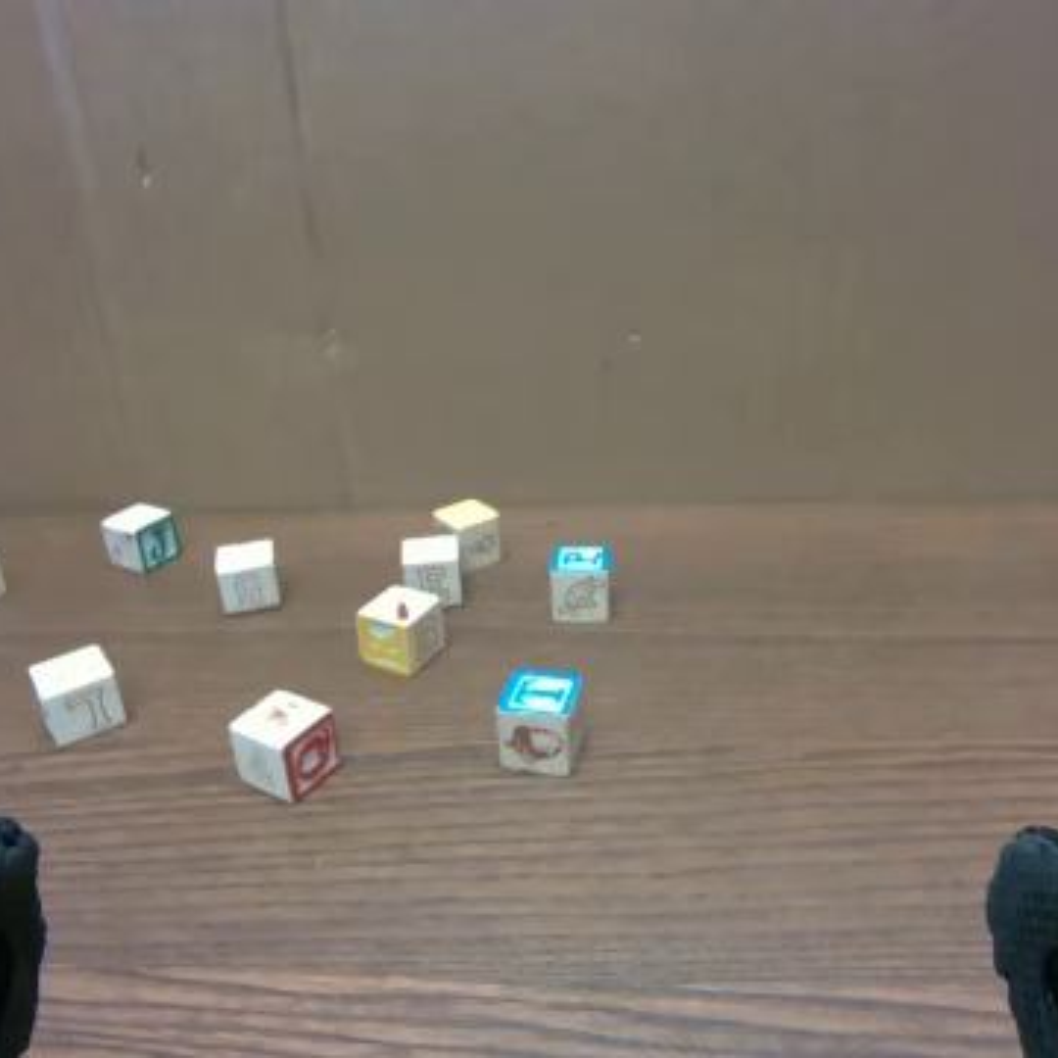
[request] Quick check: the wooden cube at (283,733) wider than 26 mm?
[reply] yes
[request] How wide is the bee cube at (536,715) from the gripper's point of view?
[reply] The bee cube at (536,715): about 34 mm.
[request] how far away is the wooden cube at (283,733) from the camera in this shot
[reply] Close to 379 mm.
